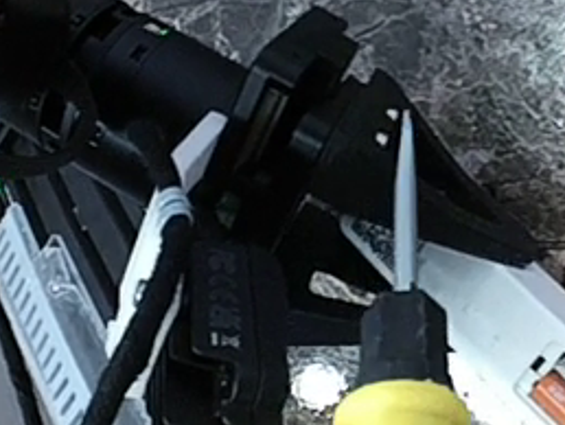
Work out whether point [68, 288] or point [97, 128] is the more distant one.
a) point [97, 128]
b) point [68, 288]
b
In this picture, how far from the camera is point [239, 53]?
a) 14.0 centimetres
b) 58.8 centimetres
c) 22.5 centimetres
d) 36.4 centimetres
d
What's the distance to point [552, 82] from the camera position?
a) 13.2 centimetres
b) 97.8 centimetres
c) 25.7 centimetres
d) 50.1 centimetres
c
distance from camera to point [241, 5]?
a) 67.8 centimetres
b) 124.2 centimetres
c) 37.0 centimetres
c
